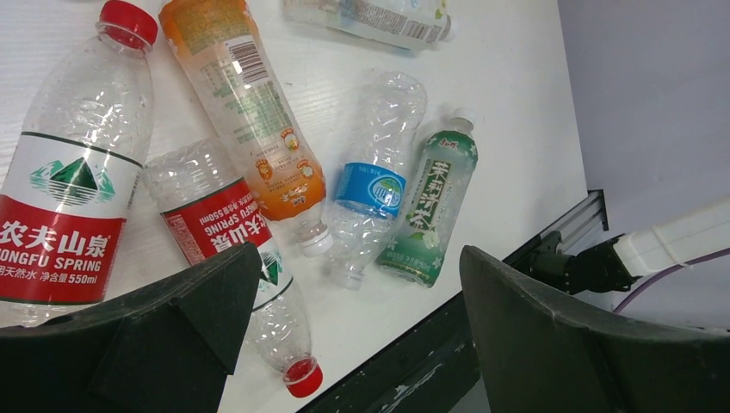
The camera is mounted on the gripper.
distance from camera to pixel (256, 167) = 28.9 cm
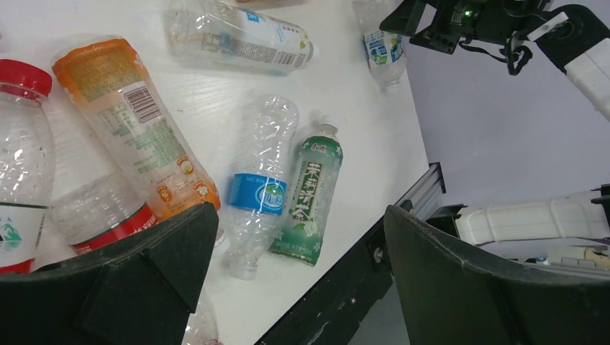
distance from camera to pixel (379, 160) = 65.3 cm
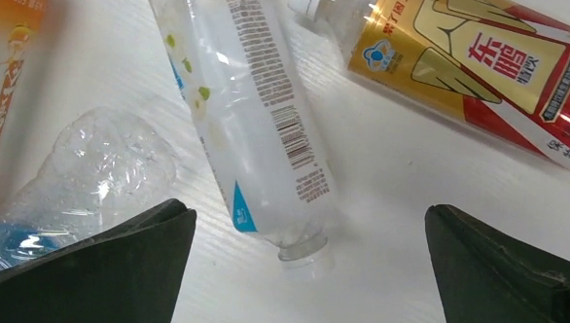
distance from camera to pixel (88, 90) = 27.2 cm
